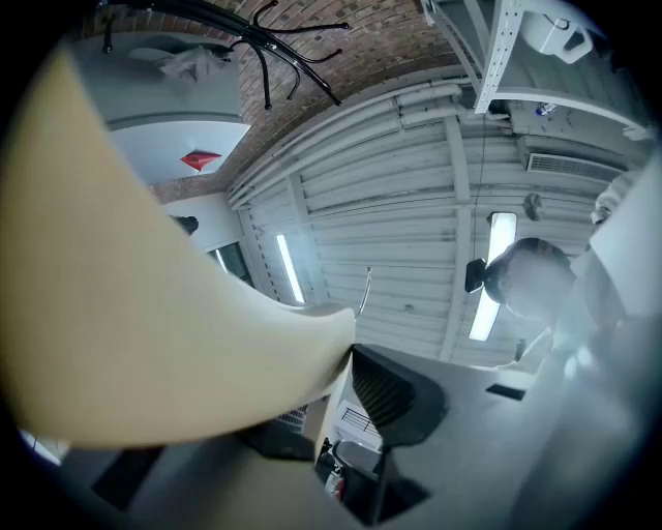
### Which is farther out, the point at x=330, y=254 or the point at x=331, y=183?
The point at x=330, y=254

### distance from the point at x=313, y=261 to the point at x=370, y=227?
Approximately 1.04 m

### please estimate depth for the point at x=333, y=276
Approximately 2.44 m

### In this image, which is closer: the point at x=416, y=183 or the point at x=370, y=227?
The point at x=416, y=183

### The point at x=313, y=261 — depth?
Approximately 2.41 m

### How far from the point at x=333, y=276 is the point at x=288, y=232?
Approximately 1.12 m

### Give me the range from the camera to the point at x=288, y=232.
Approximately 2.64 m

